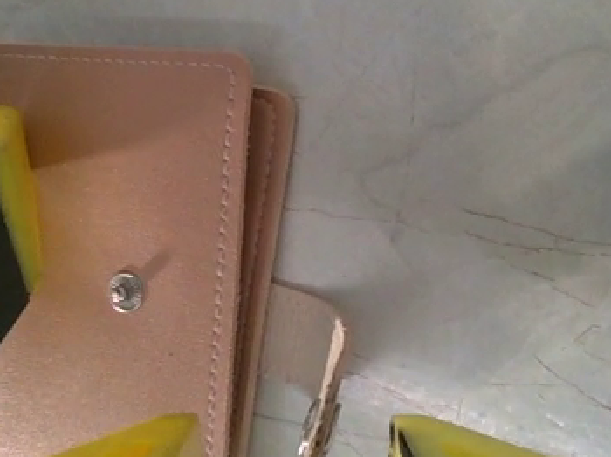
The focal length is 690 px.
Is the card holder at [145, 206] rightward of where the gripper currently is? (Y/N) N.
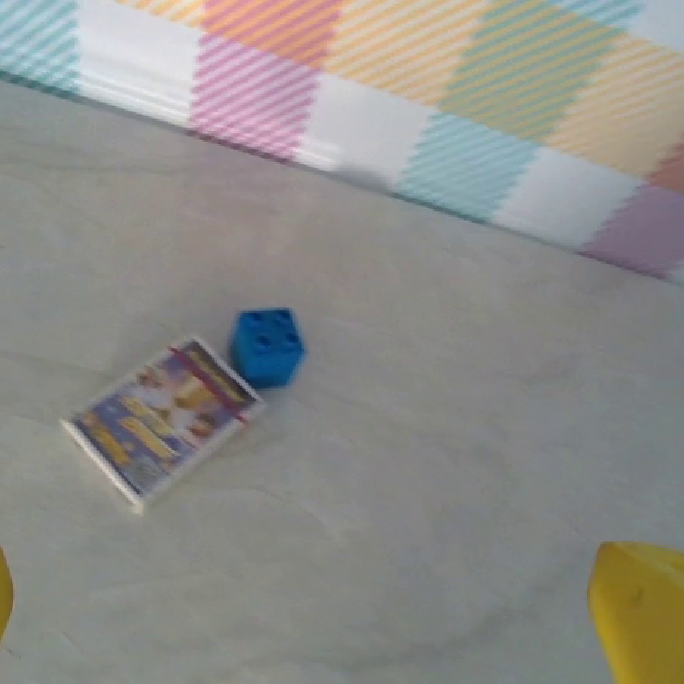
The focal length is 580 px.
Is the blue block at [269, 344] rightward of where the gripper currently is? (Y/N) N.
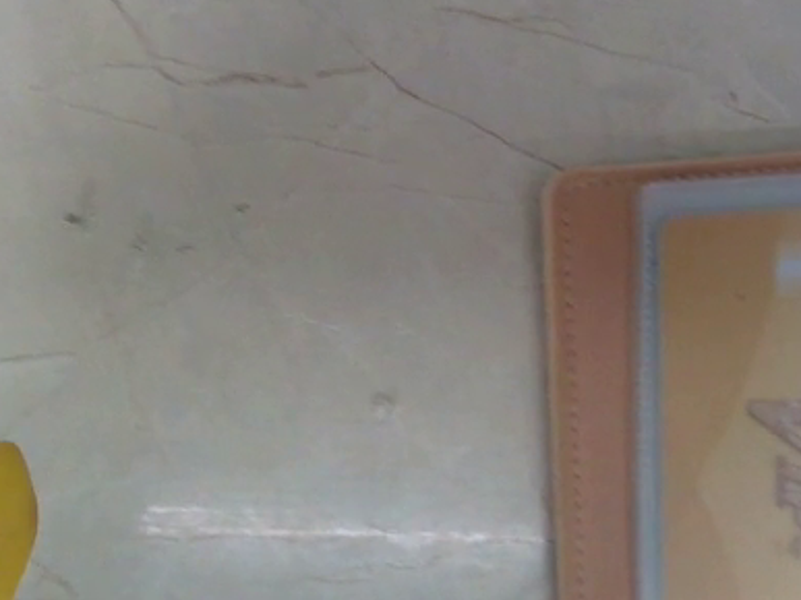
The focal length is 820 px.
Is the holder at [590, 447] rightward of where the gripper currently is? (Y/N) Y.
